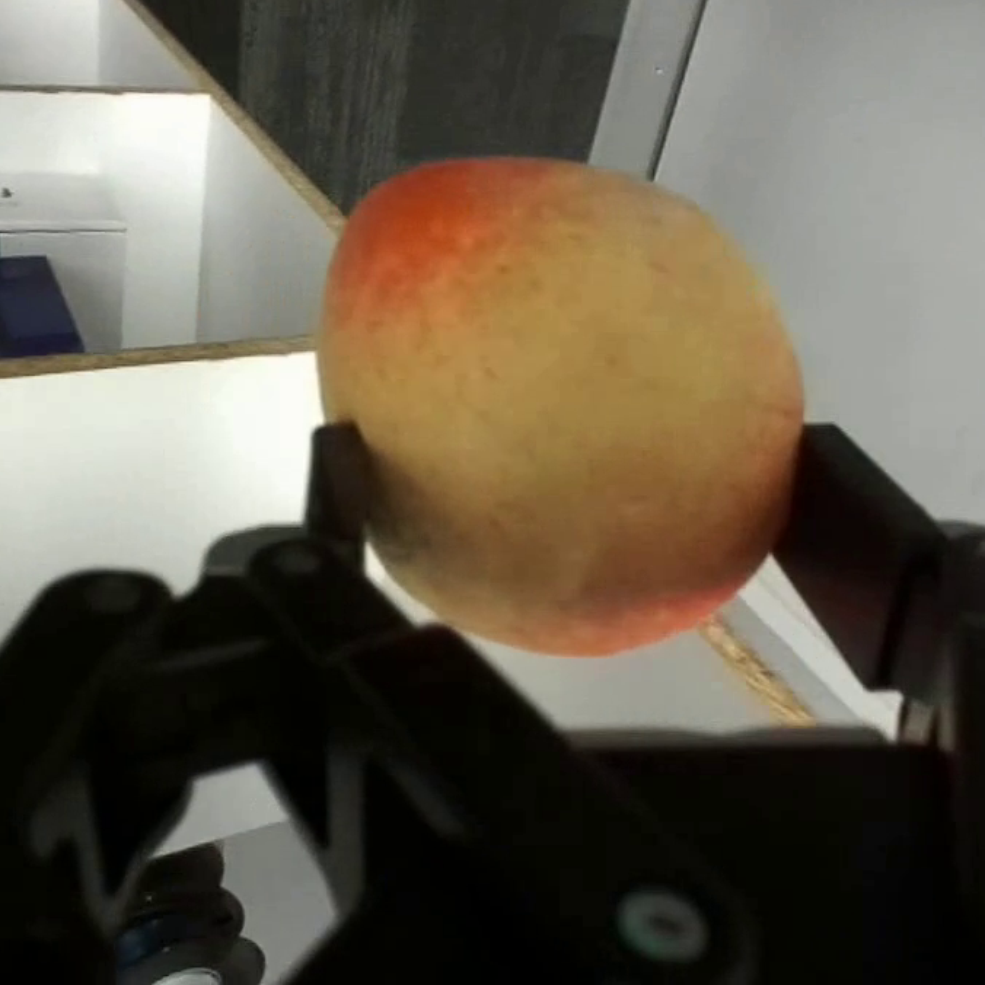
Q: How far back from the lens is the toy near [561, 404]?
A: 14.5 cm.
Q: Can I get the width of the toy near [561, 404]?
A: 7.2 cm.
